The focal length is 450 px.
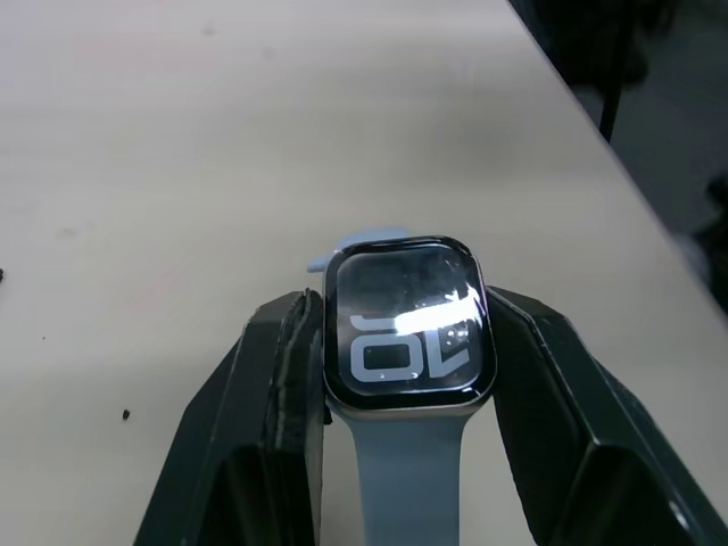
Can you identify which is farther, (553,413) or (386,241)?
(386,241)

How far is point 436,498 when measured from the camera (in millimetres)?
92

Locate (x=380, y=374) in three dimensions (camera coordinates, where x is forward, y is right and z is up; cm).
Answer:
(8.5, 0.4, -1.9)

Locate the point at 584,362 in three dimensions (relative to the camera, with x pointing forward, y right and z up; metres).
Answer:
(0.066, 0.033, -0.013)

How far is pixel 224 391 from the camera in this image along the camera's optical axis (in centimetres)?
6.3

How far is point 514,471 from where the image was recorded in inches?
3.22

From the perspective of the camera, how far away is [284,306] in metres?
0.09

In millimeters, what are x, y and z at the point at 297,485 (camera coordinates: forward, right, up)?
(60, -8, -28)

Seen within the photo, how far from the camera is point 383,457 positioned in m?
0.09

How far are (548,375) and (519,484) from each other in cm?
2.6

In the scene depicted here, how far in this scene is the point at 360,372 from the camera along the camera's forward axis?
85 millimetres

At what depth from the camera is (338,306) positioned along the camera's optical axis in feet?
0.31

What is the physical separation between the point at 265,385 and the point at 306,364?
1.2cm

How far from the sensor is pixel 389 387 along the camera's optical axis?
0.08m

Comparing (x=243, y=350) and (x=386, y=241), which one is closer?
(x=243, y=350)

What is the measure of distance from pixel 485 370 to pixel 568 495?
0.03 metres

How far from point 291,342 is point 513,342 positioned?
40mm

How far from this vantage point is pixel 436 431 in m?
0.09

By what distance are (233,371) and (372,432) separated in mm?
36

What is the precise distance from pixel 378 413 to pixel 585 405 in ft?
0.12

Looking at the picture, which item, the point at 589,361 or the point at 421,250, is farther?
the point at 421,250
